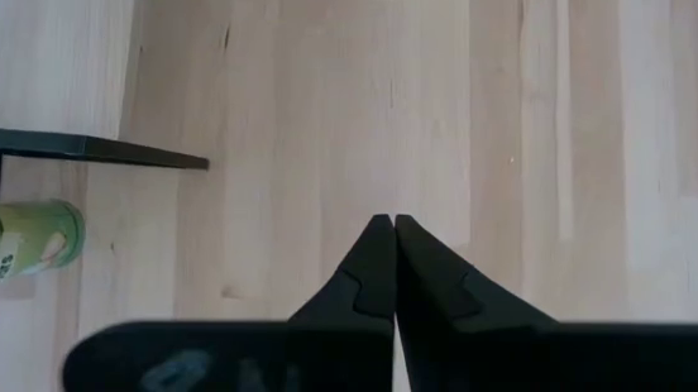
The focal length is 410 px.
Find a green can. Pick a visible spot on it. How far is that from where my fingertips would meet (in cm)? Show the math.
Where the fingertips would meet: pixel (385, 231), depth ≈ 10.9 cm
Green can: pixel (12, 239), depth ≈ 31.7 cm
Ahead = object depth − fingertip depth = 31.7 − 10.9 = 20.8 cm
Right of the fingertips ≈ -27.4 cm
Down from the fingertips ≈ 4.3 cm
Straight-line distance = √(ahead² + right² + down²) = √(20.8² + (-27.4)² + 4.3²) = 34.7 cm
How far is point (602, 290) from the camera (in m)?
0.369
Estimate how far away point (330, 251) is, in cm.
38.5
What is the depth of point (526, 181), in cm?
38.0
